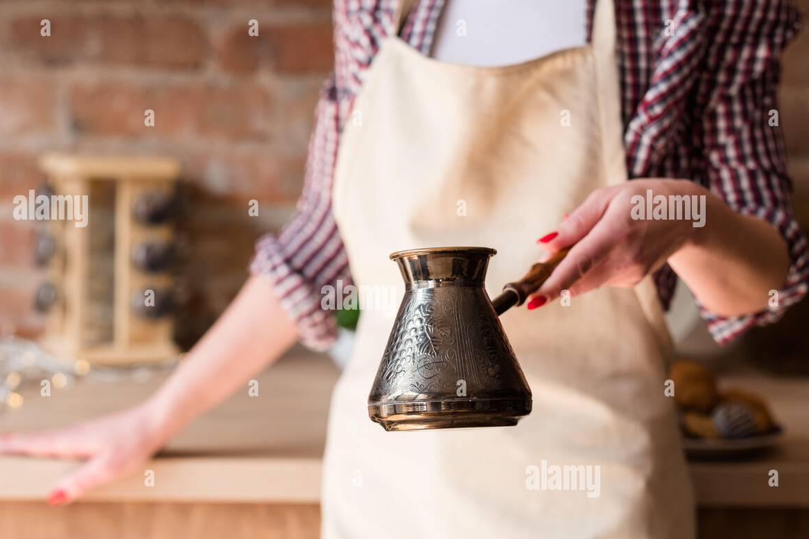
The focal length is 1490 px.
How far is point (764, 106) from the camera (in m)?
1.310
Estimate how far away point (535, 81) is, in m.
1.268
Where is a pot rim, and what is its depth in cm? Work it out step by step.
Pixel: (442, 251)
Opposite edges: (390, 253), (494, 249)
Apparent span = sqrt((494 - 390)^2 + (253 - 249)^2) = 104 px
Real span ≈ 6.5 cm
Depth = focal length * real span / apparent span = 1490 * 6.5 / 104 = 93.1 cm
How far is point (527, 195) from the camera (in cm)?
126.2
